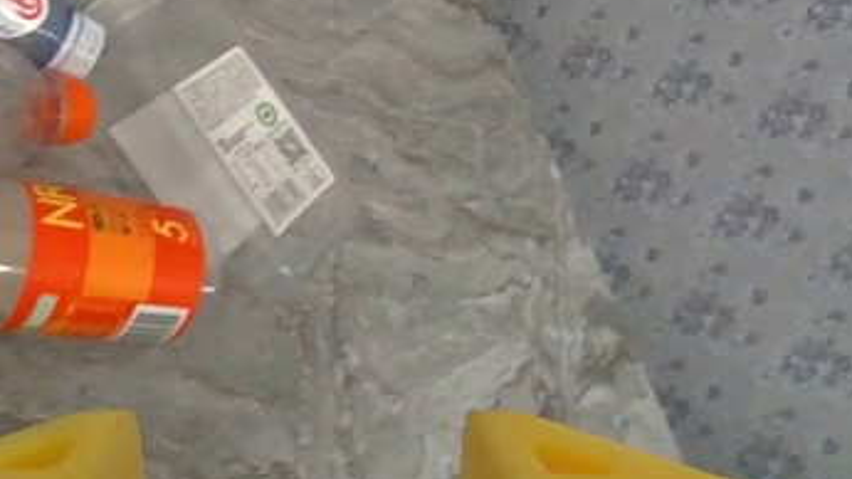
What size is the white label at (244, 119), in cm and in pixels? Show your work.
Real size ≈ 8.4 cm
Edges: (207, 66), (306, 208)
Size in pixels = √((306 - 207)² + (208 - 66)²) = 173 px
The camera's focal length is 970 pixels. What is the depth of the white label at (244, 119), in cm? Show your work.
Distance = focal length · real size / size in pixels = 970 · 8.4 / 173 = 47.1 cm
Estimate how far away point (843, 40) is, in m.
0.706
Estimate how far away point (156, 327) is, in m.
0.388
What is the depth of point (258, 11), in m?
0.604
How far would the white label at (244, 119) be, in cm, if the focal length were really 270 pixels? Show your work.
Distance = focal length · real size / size in pixels = 270 · 8.4 / 173 = 13.1 cm
